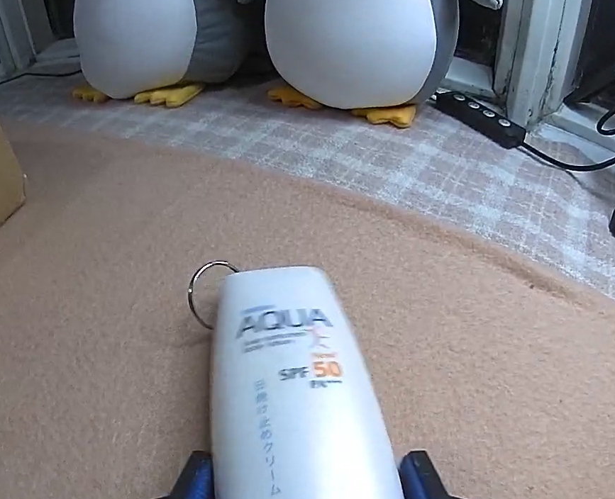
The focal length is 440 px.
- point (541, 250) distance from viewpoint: 18.5 cm
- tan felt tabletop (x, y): (554, 424)
